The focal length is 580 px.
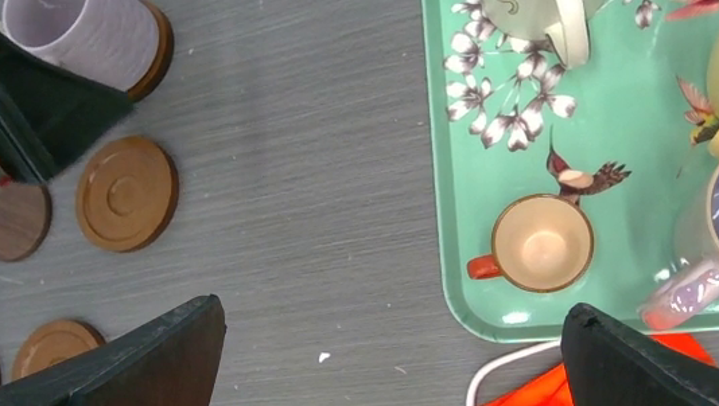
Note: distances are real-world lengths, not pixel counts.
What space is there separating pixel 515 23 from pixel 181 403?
0.395m

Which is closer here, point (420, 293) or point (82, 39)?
point (420, 293)

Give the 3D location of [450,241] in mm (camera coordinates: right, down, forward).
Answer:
(70, 29, 437)

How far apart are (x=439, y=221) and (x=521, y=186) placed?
0.221 ft

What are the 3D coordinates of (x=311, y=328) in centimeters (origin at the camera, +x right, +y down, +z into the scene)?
(-3.8, 10.3, 47.2)

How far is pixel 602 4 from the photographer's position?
44.3 cm

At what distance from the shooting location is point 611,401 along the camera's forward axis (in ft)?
0.361

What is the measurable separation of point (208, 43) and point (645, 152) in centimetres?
40.3

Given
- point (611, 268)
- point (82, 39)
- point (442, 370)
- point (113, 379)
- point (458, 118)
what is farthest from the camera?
point (82, 39)

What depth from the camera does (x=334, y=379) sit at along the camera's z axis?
45.5cm

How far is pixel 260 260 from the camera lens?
0.503 m

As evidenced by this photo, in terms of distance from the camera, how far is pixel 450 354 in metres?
0.428

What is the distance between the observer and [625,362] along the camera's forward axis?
10.3 cm

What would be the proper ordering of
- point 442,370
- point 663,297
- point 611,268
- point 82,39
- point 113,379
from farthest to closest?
point 82,39 > point 442,370 > point 611,268 > point 663,297 > point 113,379

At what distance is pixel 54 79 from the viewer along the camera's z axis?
0.326 m

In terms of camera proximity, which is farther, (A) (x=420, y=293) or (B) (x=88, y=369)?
(A) (x=420, y=293)

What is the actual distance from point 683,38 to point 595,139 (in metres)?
0.096

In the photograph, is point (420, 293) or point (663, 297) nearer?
point (663, 297)

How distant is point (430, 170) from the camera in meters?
0.467

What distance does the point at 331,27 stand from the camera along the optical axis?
0.530m

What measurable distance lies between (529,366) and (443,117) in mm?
202

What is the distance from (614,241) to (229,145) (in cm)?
33.8

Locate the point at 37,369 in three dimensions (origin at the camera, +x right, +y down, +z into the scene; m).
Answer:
(-0.299, 0.156, 0.552)
